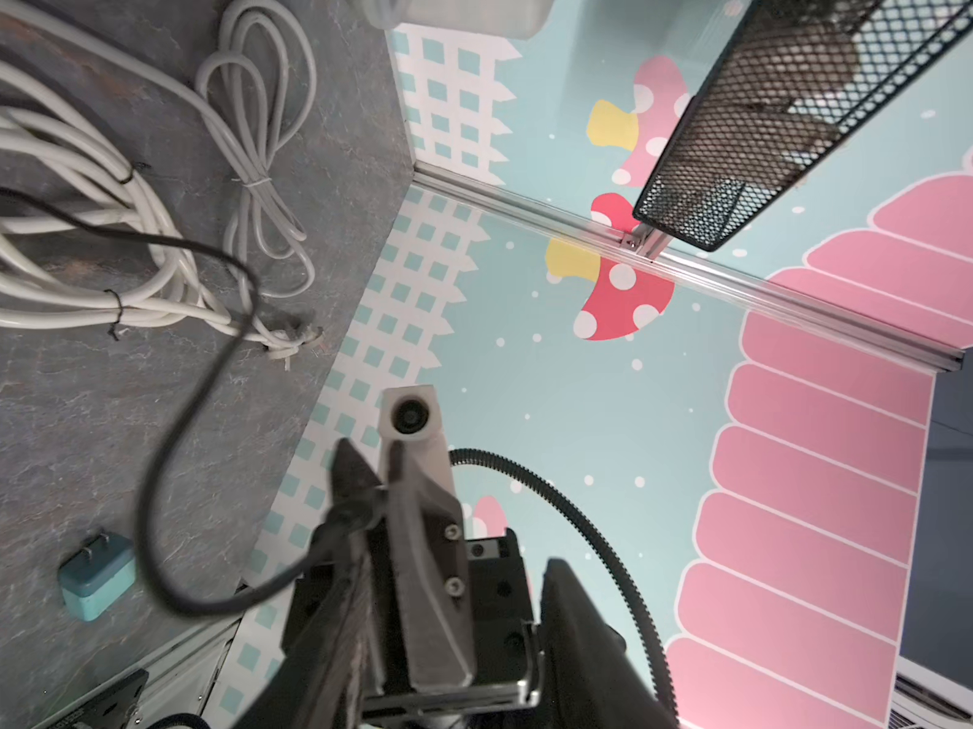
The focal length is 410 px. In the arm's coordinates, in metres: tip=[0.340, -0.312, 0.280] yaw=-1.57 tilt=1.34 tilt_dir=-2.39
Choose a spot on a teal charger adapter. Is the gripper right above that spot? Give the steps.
Teal charger adapter: pixel (98, 573)
Spot straight below the gripper: left of the image
Offset right in the image ~ -0.117 m, after correcting for the viewing angle (in raw pixels, the point is right of the landing spot)
Offset up in the image ~ -0.232 m
Image right, in the arm's axes = (cos(yaw), sin(yaw)) = (cos(-1.57), sin(-1.57)) = (0.001, -1.000)
Image up, in the arm's axes = (-sin(yaw), cos(yaw)) = (1.000, 0.001)
Move = offset right * image right + offset up * image up = -0.117 * (0.001, -1.000) + (-0.232) * (1.000, 0.001) = (-0.232, 0.117) m
Goal = tip + move = (0.340, -0.312) + (-0.232, 0.117) = (0.108, -0.195) m
Distance to move = sqrt((-0.232)**2 + 0.117**2) = 0.260 m
Lined up (within 0.02 m)? 0.260 >= 0.02, so no
